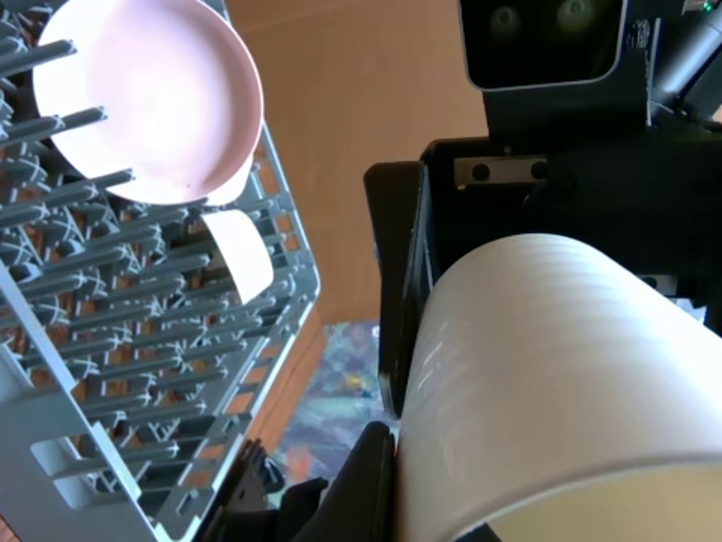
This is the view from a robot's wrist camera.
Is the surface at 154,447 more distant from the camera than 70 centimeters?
Nope
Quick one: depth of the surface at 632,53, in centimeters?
Close to 14 centimeters.
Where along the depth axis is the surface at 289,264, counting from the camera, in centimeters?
Estimated at 75 centimeters.
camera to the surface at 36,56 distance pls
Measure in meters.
That's 0.39 meters.
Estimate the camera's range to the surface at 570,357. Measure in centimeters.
The camera is 7 centimeters from the surface at 570,357.
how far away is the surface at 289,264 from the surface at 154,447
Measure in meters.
It comes to 0.38 meters.
